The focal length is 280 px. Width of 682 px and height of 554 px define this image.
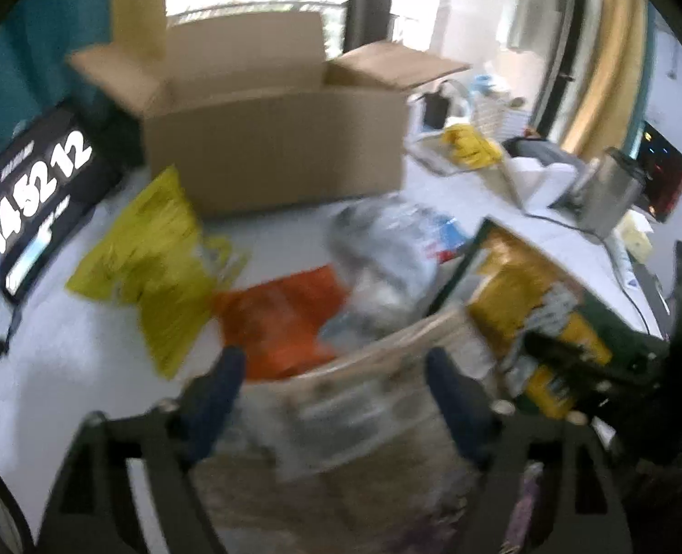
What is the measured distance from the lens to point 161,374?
171mm

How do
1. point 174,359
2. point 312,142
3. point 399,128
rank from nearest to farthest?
point 174,359 < point 312,142 < point 399,128

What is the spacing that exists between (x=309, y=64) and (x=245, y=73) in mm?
110

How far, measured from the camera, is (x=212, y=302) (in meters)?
0.206

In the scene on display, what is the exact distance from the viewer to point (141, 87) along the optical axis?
0.664ft

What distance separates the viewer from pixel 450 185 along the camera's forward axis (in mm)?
360

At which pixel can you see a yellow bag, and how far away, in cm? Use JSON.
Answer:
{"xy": [151, 261], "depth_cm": 15.6}

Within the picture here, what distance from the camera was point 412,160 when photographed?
1.288 ft

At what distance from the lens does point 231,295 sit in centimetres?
20.9

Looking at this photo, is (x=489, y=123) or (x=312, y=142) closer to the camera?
(x=312, y=142)

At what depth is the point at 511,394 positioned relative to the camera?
132 mm

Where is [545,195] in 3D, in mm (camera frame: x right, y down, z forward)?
(305, -122, 322)

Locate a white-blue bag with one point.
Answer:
(389, 256)

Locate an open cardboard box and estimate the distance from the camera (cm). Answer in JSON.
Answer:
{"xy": [270, 138], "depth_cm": 20.9}

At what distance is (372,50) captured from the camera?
33.7cm

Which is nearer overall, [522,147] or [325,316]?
[325,316]

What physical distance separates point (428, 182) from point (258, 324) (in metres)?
0.297

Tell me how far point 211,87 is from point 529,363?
0.516 meters

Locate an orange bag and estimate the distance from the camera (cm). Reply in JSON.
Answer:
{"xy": [279, 316], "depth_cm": 19.4}

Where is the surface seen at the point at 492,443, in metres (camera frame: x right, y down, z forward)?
(0.042, 0.045, 0.058)

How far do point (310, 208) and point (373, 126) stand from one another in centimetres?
11.4
